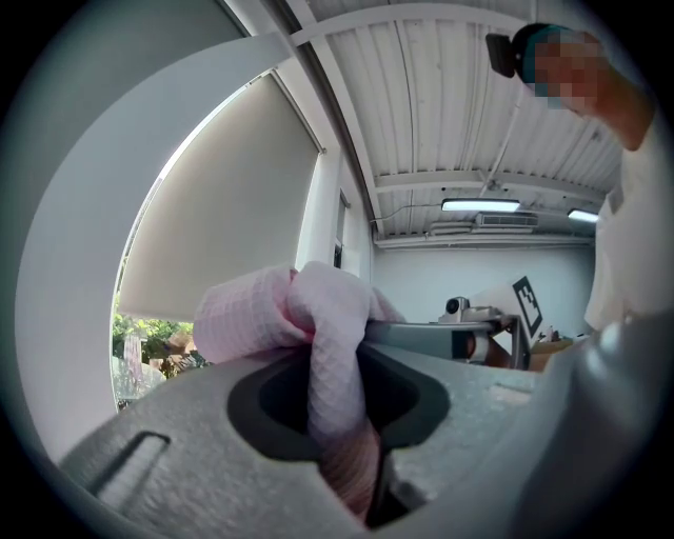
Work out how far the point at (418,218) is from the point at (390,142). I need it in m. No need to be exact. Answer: 1.7
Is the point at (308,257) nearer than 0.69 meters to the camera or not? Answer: No.
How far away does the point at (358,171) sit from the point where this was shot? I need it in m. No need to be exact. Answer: 1.8
